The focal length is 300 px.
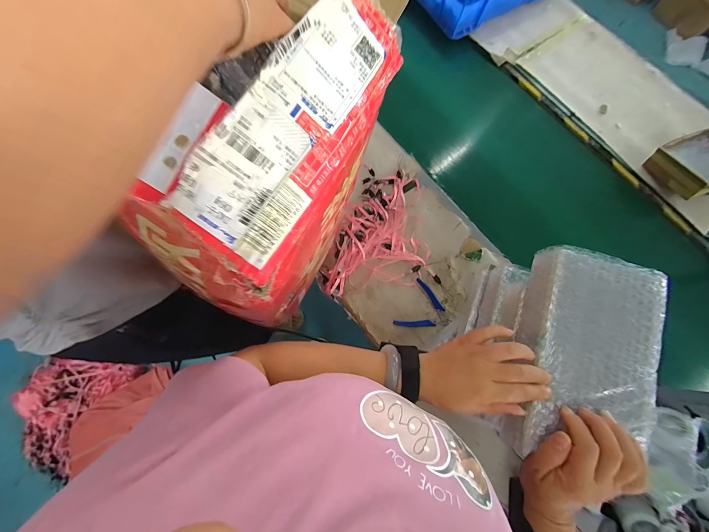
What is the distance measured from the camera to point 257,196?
8.68 inches

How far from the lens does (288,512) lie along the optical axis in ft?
0.581

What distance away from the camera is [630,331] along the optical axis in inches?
14.32

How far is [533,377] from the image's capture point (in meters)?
0.333

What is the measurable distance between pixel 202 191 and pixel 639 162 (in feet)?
3.559

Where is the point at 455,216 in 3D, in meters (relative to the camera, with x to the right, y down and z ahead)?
(0.239, -0.118, 0.723)

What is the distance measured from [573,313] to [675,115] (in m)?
0.919

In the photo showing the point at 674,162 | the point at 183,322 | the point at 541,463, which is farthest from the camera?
the point at 674,162

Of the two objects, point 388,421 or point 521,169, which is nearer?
point 388,421

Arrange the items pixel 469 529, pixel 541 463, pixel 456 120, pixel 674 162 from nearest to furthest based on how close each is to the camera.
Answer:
pixel 469 529 < pixel 541 463 < pixel 674 162 < pixel 456 120

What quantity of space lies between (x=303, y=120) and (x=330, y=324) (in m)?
1.355

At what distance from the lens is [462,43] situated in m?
0.949

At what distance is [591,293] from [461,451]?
0.849 feet

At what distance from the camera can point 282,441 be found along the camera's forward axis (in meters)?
0.213

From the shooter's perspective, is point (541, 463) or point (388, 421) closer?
point (388, 421)

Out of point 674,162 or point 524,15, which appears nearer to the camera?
point 674,162

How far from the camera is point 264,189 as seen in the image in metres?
0.222

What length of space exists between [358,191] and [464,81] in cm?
61.3

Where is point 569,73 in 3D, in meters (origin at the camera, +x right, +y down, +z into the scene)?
(0.635, -0.569, 0.902)

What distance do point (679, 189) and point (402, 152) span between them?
0.698 m

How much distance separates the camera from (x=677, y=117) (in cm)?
84.1

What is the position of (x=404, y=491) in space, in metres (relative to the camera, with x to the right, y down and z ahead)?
(0.038, 0.168, 0.228)

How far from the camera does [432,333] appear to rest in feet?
2.114
